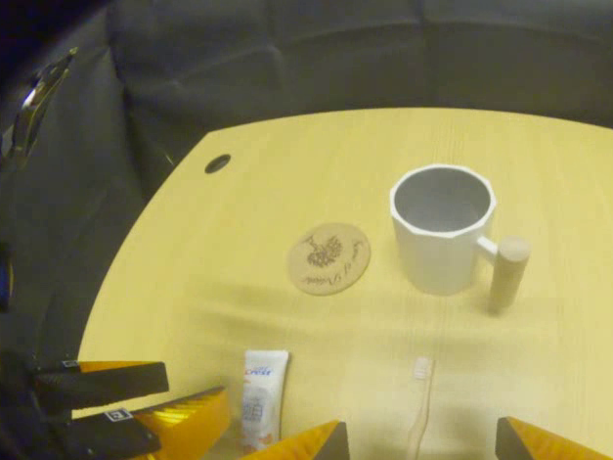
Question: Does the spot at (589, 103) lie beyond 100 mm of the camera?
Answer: Yes

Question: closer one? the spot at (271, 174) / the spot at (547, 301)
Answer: The spot at (547, 301)

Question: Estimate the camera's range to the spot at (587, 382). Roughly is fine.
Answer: Approx. 145 mm

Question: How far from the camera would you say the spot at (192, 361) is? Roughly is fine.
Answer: Approx. 307 mm

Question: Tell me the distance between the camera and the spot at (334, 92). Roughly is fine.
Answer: Approx. 587 mm

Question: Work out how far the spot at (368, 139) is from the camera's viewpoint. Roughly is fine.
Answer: Approx. 465 mm

